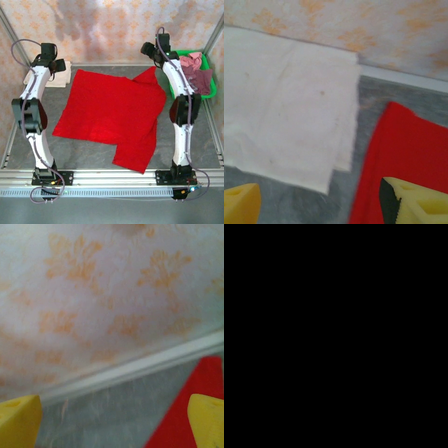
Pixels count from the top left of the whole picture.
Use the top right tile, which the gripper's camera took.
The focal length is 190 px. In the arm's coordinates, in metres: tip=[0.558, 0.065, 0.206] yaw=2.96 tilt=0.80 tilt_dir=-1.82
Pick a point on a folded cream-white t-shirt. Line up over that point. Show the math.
Folded cream-white t-shirt: pixel (266, 107)
Where the gripper would land: (312, 187)
Error right in the image ≈ -0.069 m
Error up in the image ≈ 0.112 m
Image right, in the arm's axes = (cos(yaw), sin(yaw)) = (cos(2.96), sin(2.96)) = (-0.984, 0.181)
Image up, in the arm's axes = (-sin(yaw), cos(yaw)) = (-0.181, -0.984)
Move = error right × image right + error up × image up = -0.069 × (-0.984, 0.181) + 0.112 × (-0.181, -0.984) = (0.048, -0.123) m
Target = tip + move = (0.558, 0.065) + (0.048, -0.123) = (0.606, -0.058) m
Distance to move = √(0.048² + (-0.123)²) = 0.132 m
Lined up before the move (within 0.02 m)? 0.132 ≥ 0.02, so no
